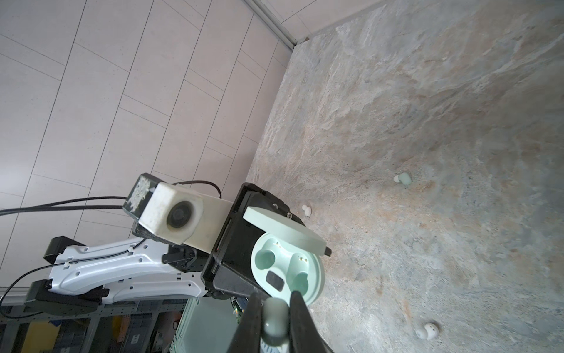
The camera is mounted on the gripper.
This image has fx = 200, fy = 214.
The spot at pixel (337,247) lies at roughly 0.41 meters from the camera.
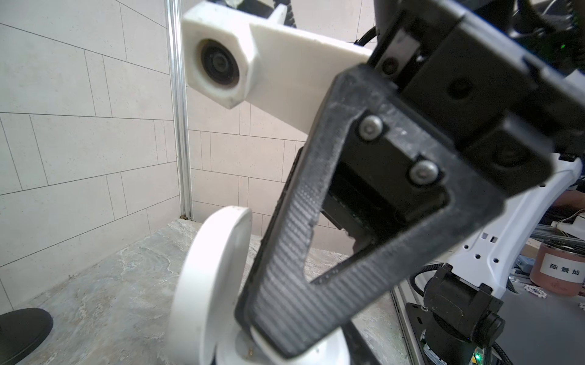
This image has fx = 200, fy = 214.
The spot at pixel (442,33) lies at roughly 0.06 meters from the camera.
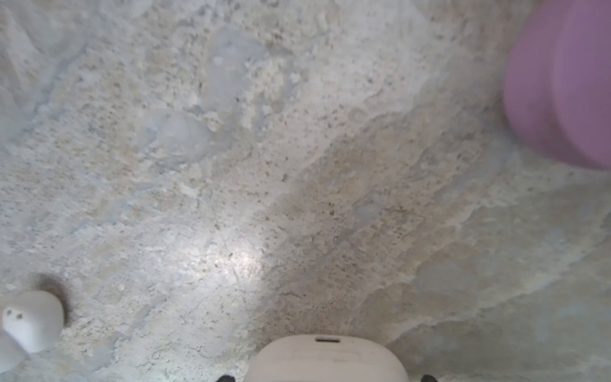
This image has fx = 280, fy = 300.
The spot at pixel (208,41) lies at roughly 0.08 meters from the camera.
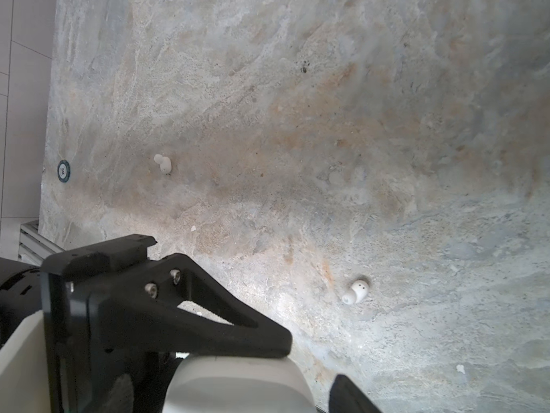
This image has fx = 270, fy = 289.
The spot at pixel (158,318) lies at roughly 0.09 meters from the camera.
